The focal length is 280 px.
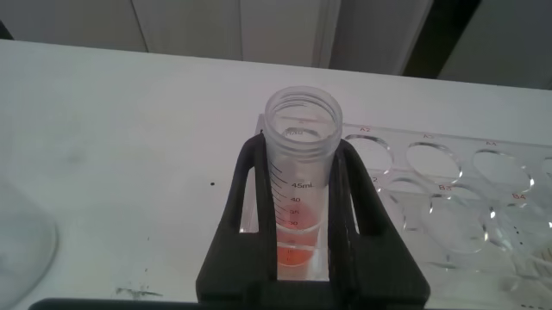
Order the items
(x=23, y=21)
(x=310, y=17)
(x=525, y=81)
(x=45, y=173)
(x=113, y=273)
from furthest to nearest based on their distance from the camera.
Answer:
(x=525, y=81), (x=23, y=21), (x=310, y=17), (x=45, y=173), (x=113, y=273)

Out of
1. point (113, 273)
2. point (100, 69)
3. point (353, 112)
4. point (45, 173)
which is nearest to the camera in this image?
point (113, 273)

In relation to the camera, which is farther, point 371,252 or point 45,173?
point 45,173

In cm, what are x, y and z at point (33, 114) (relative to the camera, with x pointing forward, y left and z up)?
(24.9, 21.7, 3.9)

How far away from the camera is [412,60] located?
5.380 feet

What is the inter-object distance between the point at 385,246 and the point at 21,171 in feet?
0.854

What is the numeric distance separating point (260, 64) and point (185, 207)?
0.611 feet

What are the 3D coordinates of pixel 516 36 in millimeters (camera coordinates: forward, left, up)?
(1048, -916, 460)

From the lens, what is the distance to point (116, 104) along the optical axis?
26.2cm

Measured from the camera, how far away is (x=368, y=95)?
28.9 centimetres

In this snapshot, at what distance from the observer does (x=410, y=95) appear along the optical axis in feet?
0.965

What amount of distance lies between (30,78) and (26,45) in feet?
0.227

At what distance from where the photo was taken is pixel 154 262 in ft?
0.574

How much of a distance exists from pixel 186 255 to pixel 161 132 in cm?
11.5

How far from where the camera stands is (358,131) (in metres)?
0.255

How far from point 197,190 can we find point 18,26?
1159mm

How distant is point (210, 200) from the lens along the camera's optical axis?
0.670ft

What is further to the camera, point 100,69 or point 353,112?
point 100,69

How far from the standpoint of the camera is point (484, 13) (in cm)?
103.2

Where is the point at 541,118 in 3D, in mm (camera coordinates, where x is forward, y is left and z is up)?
(283, -273, 40)

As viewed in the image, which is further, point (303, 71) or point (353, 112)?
point (303, 71)

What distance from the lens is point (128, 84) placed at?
0.920 feet

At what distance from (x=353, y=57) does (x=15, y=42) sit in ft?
3.012
